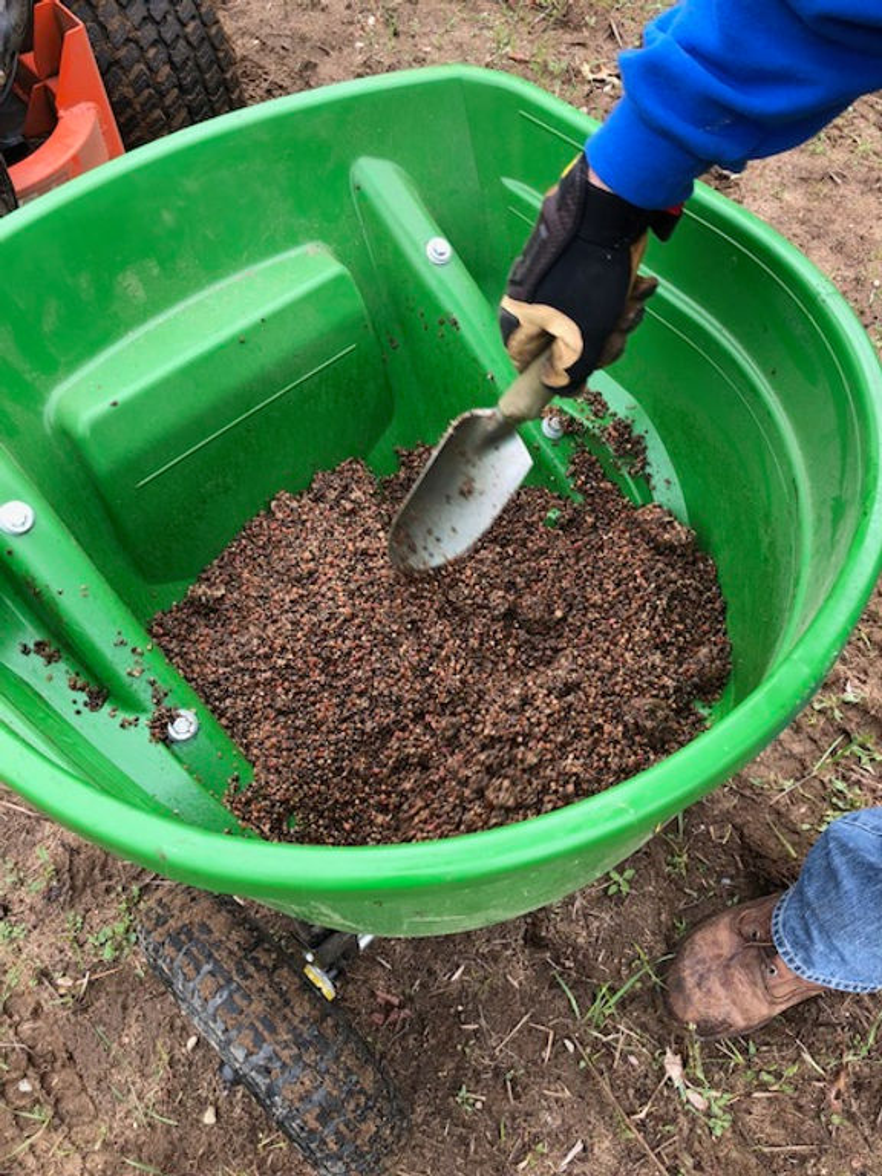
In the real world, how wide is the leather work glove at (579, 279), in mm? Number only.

94

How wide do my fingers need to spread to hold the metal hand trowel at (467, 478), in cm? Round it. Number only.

7

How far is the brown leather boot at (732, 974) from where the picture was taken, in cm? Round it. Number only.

122

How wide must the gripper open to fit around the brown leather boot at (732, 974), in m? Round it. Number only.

0.10

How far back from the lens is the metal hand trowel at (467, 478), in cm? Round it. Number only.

110

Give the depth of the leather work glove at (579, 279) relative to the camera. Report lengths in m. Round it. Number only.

0.99

